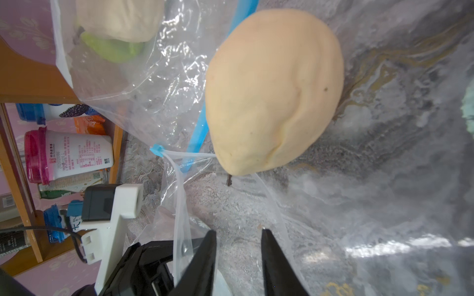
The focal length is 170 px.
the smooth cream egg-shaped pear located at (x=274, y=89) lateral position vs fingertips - 1.6 cm to the right
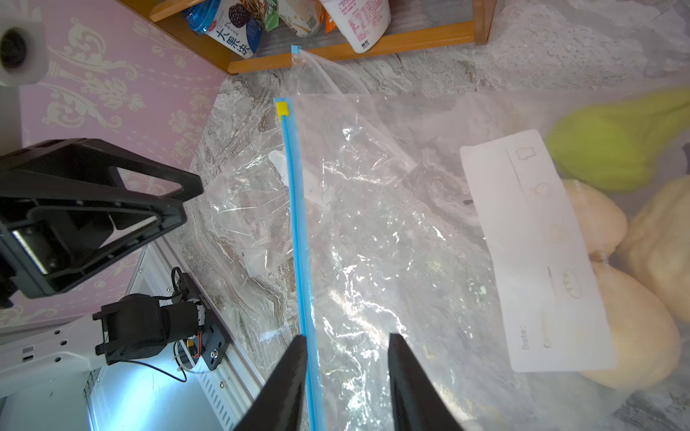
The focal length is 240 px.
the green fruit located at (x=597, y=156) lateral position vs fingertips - 18.7 cm to the right
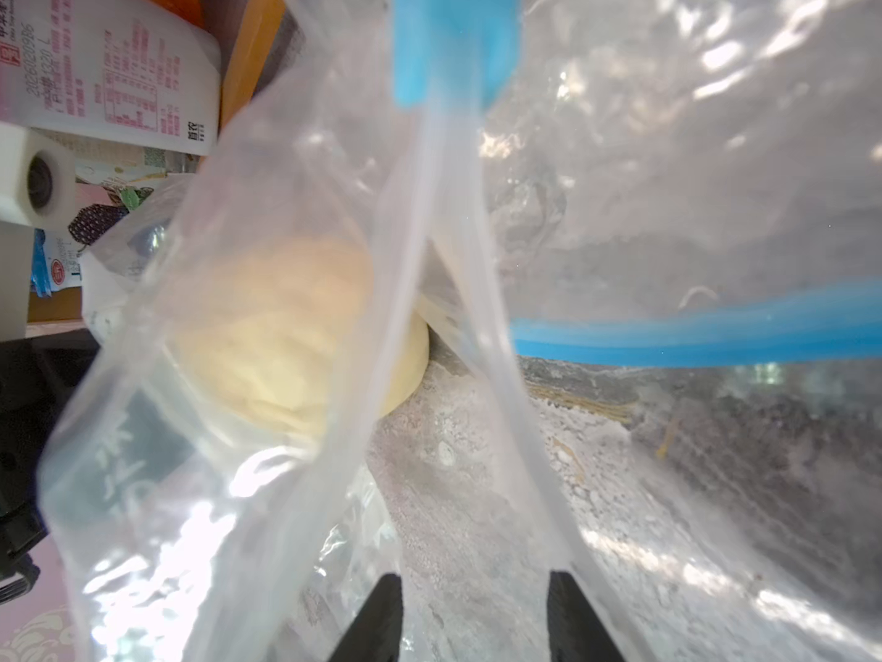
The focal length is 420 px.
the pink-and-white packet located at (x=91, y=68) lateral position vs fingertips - 19.3 cm to the left
